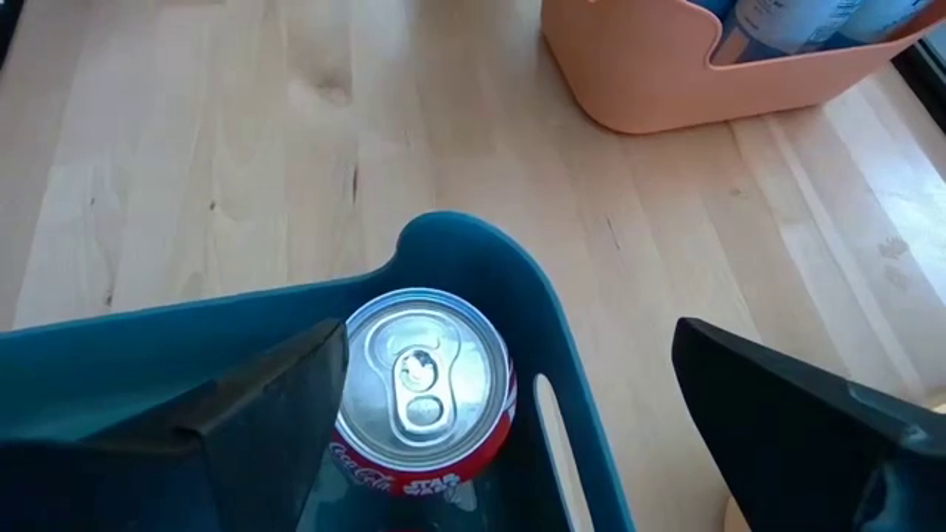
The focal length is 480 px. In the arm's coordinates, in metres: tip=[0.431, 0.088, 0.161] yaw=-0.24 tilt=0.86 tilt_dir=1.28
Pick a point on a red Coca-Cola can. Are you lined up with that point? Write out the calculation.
Red Coca-Cola can: at (424, 387)
Spot straight below the gripper: (500, 391)
Offset right in the image ≈ -0.023 m
Offset up in the image ≈ 0.000 m
Image right, in the arm's axes = (cos(yaw), sin(yaw)) = (cos(-0.24), sin(-0.24)) = (0.971, -0.238)
Image up, in the arm's axes = (-sin(yaw), cos(yaw)) = (0.238, 0.971)
Move = offset right * image right + offset up * image up = -0.023 * (0.971, -0.238) + 0.000 * (0.238, 0.971) = (-0.022, 0.005) m
Goal = tip + move = (0.431, 0.088) + (-0.022, 0.005) = (0.409, 0.093) m
Length of the move = sqrt((-0.022)^2 + 0.005^2) = 0.023 m
Lined up (within 0.02 m)? 0.023 >= 0.02, so no
